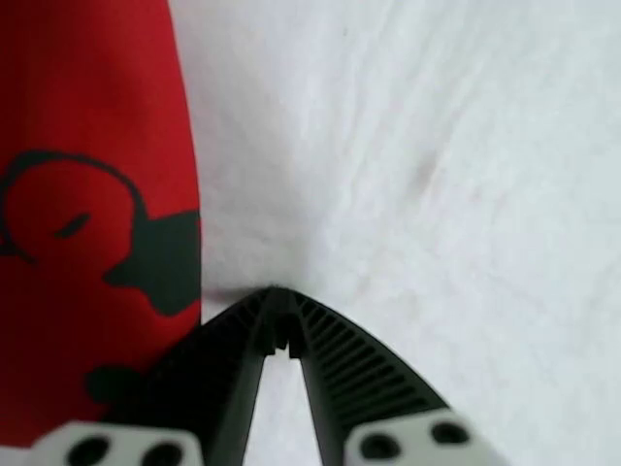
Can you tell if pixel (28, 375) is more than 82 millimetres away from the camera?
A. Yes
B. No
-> A. Yes
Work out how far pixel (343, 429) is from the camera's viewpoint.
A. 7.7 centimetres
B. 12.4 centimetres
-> A. 7.7 centimetres
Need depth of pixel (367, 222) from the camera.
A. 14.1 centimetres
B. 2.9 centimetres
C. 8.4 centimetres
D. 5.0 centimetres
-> A. 14.1 centimetres
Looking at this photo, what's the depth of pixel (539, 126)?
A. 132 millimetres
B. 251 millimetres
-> A. 132 millimetres
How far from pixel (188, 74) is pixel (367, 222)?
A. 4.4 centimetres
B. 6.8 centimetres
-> B. 6.8 centimetres
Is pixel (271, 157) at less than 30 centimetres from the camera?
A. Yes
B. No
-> A. Yes
